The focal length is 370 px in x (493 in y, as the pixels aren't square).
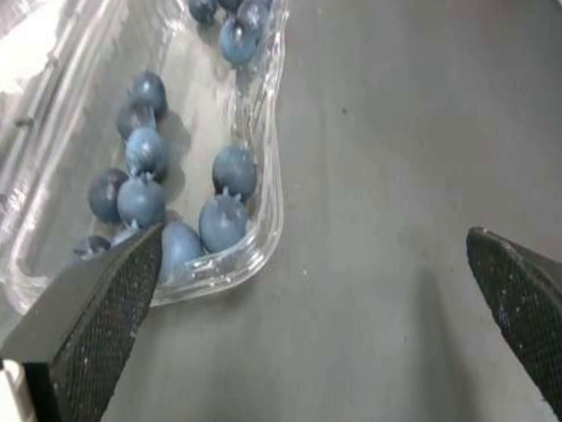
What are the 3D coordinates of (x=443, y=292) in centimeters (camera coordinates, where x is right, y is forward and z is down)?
(5.9, 13.3, 2.3)

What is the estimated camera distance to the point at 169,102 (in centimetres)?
20.7

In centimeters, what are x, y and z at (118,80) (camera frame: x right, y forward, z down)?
(-9.8, 21.9, -5.9)

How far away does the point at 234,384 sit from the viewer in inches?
4.96

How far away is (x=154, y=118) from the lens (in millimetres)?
188

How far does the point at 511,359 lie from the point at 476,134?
0.265ft

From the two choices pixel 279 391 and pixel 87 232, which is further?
pixel 87 232

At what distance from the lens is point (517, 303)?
94mm

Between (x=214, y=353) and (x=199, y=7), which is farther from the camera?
(x=199, y=7)

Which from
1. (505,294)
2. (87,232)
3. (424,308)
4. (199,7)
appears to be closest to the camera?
(505,294)

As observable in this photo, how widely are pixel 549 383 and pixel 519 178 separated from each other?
0.293 feet

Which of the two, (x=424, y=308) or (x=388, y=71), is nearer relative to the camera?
(x=424, y=308)

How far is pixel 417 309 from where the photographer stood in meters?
0.13

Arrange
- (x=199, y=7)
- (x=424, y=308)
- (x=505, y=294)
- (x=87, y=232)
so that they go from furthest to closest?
(x=199, y=7), (x=87, y=232), (x=424, y=308), (x=505, y=294)

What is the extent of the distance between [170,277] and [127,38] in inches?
6.12

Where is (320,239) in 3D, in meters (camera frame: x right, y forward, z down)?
(0.016, 0.152, 0.009)

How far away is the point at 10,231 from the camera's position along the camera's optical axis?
170 millimetres

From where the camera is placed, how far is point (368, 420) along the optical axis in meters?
0.12

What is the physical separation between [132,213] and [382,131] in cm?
11.6

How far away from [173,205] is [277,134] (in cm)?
5.8

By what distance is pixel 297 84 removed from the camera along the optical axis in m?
0.20

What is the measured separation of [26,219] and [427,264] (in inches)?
7.16

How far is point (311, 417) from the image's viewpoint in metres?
0.12
